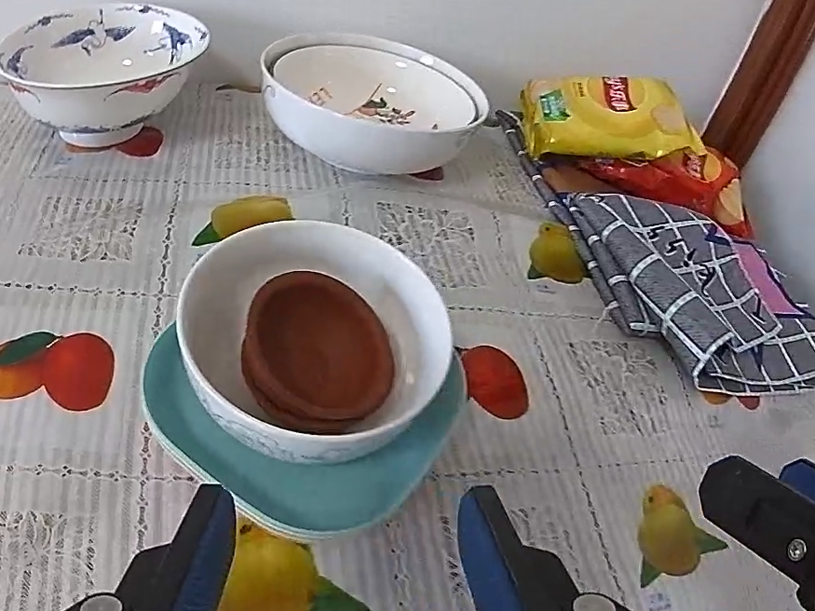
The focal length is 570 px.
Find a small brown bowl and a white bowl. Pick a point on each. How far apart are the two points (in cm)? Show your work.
Small brown bowl: at (317, 351), depth ≈ 25.5 cm
White bowl: at (94, 70), depth ≈ 44.2 cm
Gap in the image plane ≈ 33.8 cm
Depth gap = 44.2 − 25.5 = 18.7 cm
Distance = √(gap in the image plane² + depth gap²) = √(33.8² + 18.7²) = 38.6 cm
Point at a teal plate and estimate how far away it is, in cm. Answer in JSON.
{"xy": [296, 498], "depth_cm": 23.7}
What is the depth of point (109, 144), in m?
0.422
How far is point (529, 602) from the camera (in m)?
0.080
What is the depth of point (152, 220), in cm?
37.3
